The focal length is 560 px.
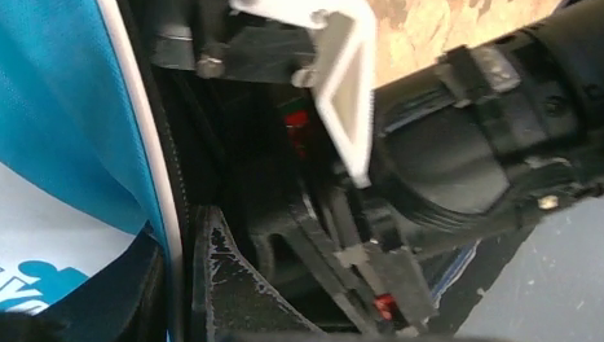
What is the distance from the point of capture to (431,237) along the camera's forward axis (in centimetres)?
16.6

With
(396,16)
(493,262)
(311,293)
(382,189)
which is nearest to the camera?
(382,189)

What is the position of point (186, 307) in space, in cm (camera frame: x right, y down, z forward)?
(-2.1, 2.4, 10.0)

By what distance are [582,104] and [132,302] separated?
0.128 metres

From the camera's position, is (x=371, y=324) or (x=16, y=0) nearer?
(x=16, y=0)

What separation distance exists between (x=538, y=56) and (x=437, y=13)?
0.539 feet

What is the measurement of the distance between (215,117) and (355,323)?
0.080 meters

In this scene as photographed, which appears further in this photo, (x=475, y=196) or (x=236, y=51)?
(x=475, y=196)

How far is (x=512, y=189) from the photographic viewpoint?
164 millimetres

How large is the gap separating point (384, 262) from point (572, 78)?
0.228ft

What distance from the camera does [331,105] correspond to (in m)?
0.130

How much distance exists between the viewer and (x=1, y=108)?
15.6 cm

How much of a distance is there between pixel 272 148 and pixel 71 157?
0.216ft

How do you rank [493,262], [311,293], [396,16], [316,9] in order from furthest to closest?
[493,262]
[396,16]
[311,293]
[316,9]

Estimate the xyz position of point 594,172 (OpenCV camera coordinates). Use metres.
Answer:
(0.078, 0.000, 0.163)

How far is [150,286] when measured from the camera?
0.092 metres

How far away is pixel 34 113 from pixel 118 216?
4.8 cm

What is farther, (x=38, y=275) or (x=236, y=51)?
(x=38, y=275)

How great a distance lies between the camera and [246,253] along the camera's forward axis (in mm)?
156

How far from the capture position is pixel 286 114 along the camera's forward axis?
0.507 ft

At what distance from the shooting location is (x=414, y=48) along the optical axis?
31.7cm

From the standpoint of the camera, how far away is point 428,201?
16.0 centimetres

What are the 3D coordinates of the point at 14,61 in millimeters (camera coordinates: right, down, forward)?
(-79, -30, 142)
